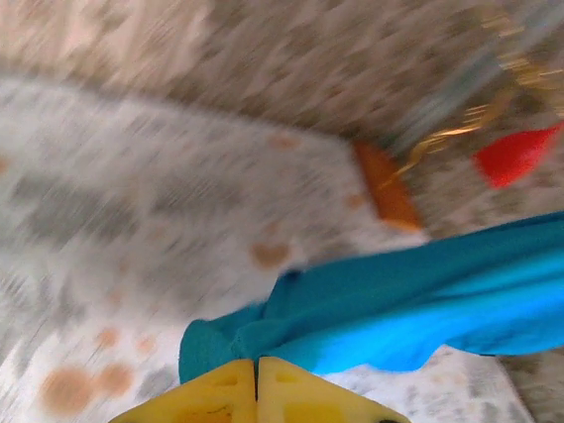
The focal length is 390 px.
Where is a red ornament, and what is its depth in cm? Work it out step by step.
Position in the image: (506, 160)
Endpoints: (514, 134), (533, 167)
Span in the image = √((533 - 514)² + (167 - 134)²) = 38 px
Physical span ≈ 6.7 cm
Depth = focal length · physical span / span in the image = 390 · 6.7 / 38 = 68.8 cm
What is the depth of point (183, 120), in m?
0.592
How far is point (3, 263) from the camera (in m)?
0.348
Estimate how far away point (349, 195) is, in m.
0.749
